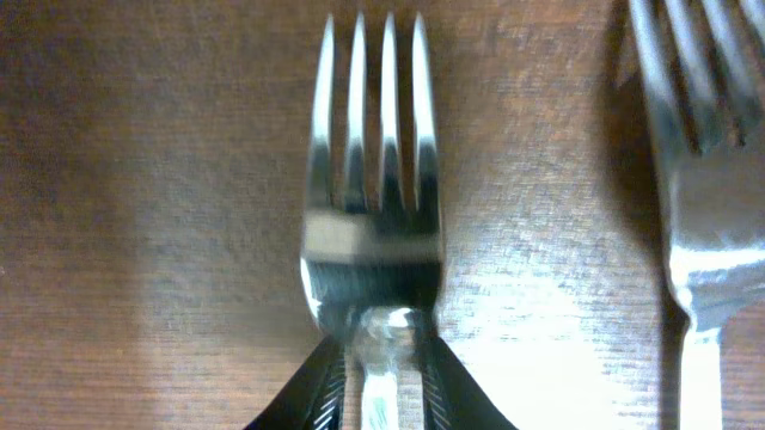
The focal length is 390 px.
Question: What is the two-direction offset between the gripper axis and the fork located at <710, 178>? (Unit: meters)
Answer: 0.056 right; 0.050 up

